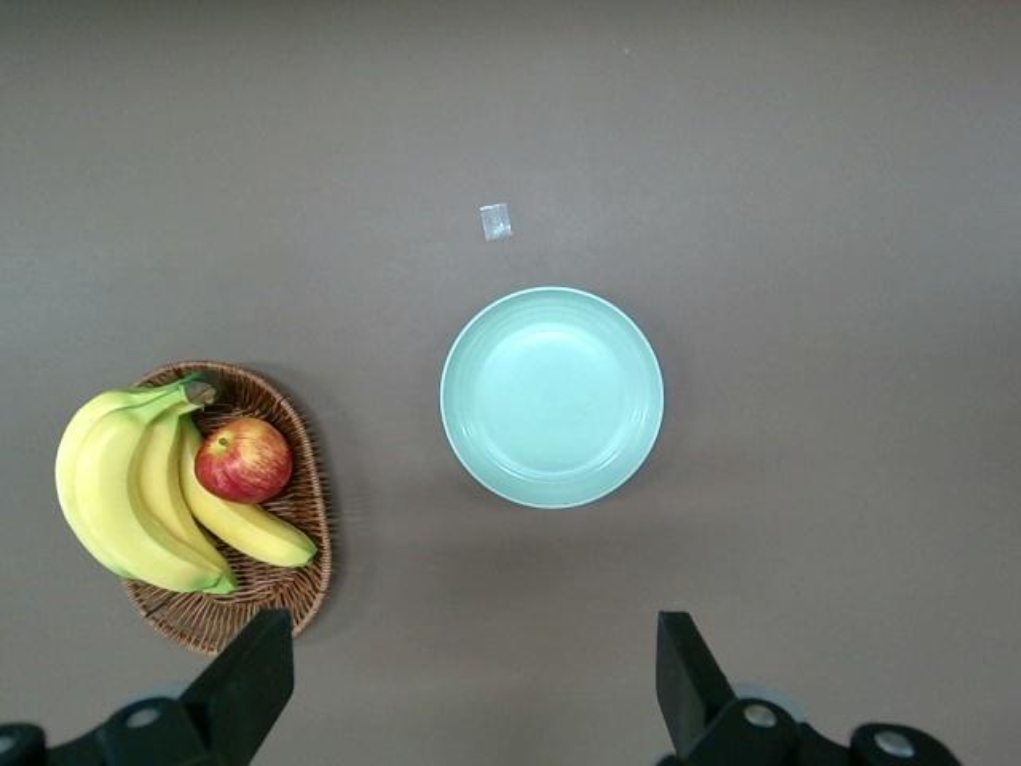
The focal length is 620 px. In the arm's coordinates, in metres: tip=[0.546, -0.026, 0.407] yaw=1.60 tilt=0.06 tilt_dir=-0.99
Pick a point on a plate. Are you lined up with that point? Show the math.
Plate: at (551, 386)
Spot straight below the gripper: (528, 403)
Offset right in the picture ~ 0.020 m
Offset up in the picture ~ 0.015 m
Picture right, in the arm's axes = (cos(yaw), sin(yaw)) = (cos(1.60), sin(1.60)) = (-0.029, 1.000)
Picture up, in the arm's axes = (-sin(yaw), cos(yaw)) = (-1.000, -0.029)
Move = offset right * picture right + offset up * picture up = 0.020 * (-0.029, 1.000) + 0.015 * (-1.000, -0.029) = (-0.016, 0.020) m
New position = tip + move = (0.546, -0.026) + (-0.016, 0.020) = (0.530, -0.006) m
Length of the move = sqrt((-0.016)**2 + 0.020**2) = 0.026 m
Lined up (within 0.02 m)? 0.026 >= 0.02, so no
